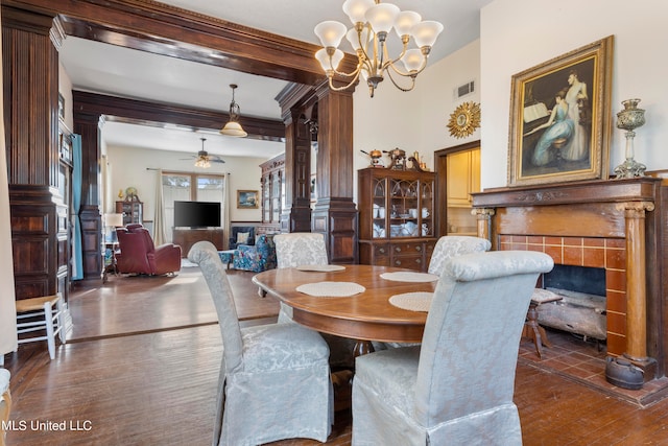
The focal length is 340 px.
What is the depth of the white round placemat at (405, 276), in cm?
217.9
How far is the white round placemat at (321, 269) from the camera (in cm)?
254.3
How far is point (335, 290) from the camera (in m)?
1.779
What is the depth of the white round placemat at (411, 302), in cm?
153.7
